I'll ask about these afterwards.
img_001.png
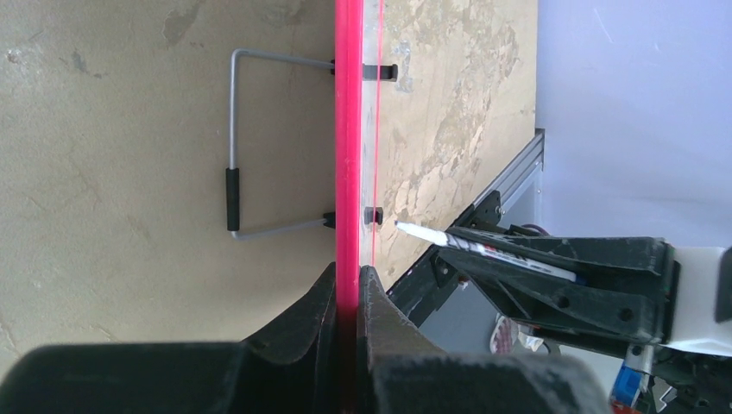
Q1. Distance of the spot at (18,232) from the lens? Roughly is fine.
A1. 8 inches

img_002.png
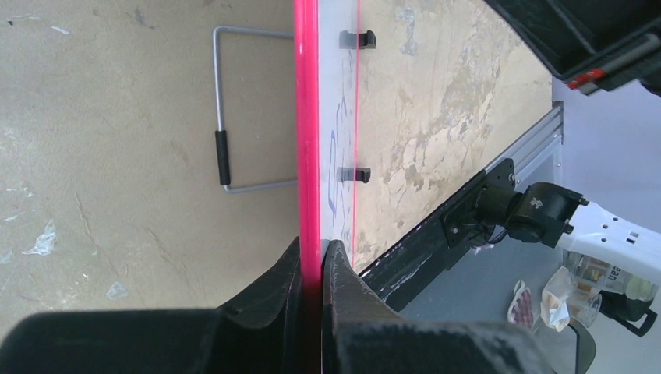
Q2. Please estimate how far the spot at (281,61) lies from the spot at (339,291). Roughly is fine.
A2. 12 inches

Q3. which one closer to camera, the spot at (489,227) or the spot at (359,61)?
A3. The spot at (359,61)

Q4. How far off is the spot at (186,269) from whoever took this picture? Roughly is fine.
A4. 13 inches

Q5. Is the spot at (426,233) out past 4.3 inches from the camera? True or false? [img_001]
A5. True

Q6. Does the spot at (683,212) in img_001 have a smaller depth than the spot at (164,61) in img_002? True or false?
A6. False

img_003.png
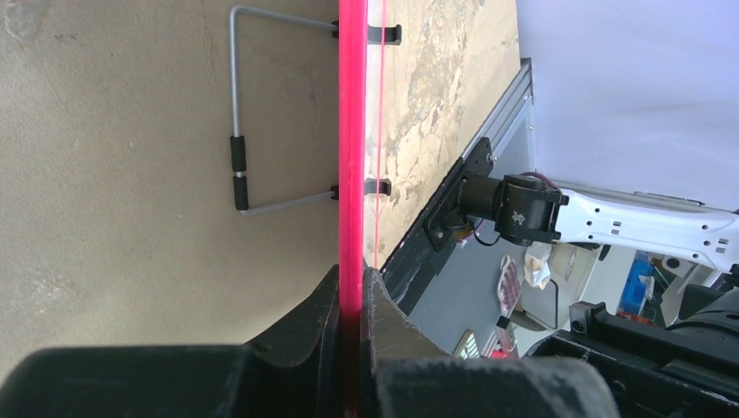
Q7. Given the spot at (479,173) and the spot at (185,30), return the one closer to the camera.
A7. The spot at (185,30)

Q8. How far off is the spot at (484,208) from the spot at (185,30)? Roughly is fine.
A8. 17 inches

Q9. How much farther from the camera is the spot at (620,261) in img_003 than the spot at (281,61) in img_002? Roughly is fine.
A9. 85 inches

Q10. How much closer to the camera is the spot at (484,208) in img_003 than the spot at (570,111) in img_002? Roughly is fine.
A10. 5 inches

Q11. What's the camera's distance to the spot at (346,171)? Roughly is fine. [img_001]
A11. 4 inches

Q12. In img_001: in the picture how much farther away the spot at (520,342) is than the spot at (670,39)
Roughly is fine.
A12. 17 inches

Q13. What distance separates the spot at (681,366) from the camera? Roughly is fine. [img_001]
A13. 9 inches

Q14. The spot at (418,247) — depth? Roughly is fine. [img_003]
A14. 21 inches

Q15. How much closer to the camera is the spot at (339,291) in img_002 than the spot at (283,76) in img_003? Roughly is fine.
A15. 8 inches

